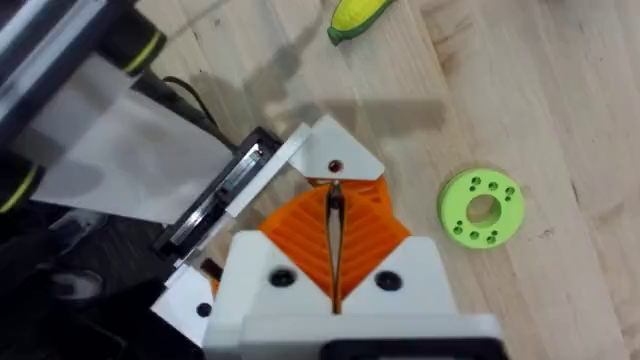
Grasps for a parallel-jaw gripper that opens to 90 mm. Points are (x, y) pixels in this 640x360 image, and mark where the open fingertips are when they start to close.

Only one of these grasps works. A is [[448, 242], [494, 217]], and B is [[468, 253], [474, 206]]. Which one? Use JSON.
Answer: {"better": "B", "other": "finger_hits_object"}

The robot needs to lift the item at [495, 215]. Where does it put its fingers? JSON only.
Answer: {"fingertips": [[479, 204], [512, 168]]}

